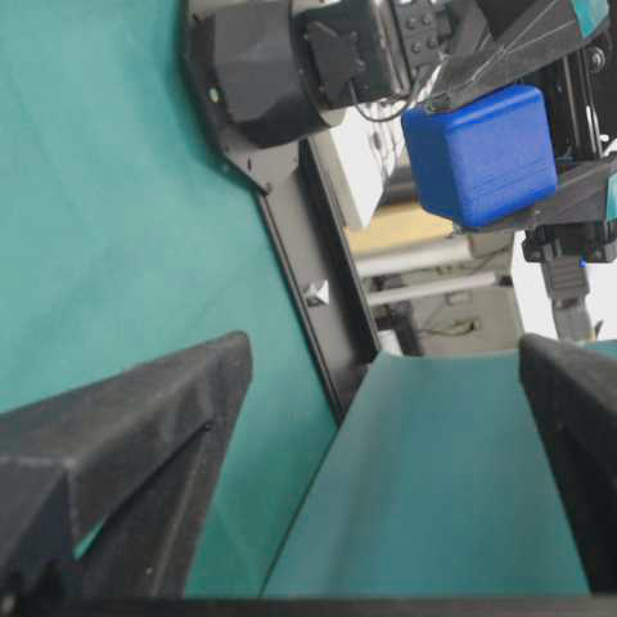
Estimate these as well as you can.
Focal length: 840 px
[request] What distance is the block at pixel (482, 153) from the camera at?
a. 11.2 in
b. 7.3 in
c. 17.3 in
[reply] a.
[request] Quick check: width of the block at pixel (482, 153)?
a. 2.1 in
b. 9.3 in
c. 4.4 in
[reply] a.
